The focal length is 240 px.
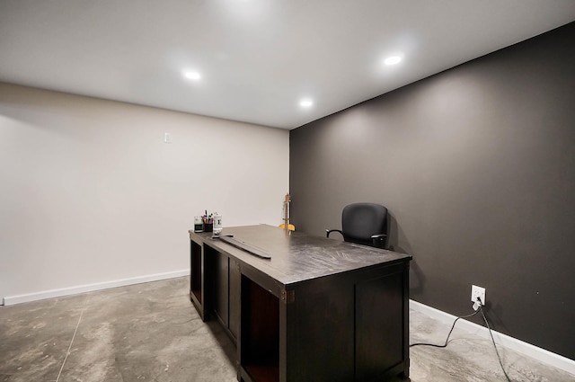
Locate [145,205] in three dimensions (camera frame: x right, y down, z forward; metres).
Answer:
(-2.00, 0.20, 3.43)

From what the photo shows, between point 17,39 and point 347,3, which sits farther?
point 17,39

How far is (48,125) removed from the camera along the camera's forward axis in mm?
2875

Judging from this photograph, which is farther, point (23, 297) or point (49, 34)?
point (23, 297)

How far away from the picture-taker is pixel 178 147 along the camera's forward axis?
3.65m

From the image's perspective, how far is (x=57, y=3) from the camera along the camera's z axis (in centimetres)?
158

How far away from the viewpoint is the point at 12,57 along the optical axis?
2.19 metres

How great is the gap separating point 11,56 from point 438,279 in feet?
14.6

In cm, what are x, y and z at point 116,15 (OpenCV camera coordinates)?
(-118, -121, 169)

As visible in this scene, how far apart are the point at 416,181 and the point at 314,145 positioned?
6.10 feet

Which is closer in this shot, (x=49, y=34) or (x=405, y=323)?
(x=405, y=323)

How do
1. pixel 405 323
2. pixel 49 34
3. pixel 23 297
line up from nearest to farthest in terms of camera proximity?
1. pixel 405 323
2. pixel 49 34
3. pixel 23 297

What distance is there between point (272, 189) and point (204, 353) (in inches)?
118

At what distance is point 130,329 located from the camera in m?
2.15

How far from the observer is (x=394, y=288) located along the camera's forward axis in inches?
59.2

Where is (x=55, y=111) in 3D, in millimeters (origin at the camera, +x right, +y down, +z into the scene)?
(-2767, -953, 2912)

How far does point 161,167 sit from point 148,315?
1976 millimetres

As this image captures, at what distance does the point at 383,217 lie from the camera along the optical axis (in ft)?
8.75

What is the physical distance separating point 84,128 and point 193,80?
164cm

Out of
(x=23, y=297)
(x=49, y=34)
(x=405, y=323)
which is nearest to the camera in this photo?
(x=405, y=323)

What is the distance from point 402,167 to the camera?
9.04 ft

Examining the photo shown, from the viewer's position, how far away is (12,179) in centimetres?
272

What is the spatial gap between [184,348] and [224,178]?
8.51 feet
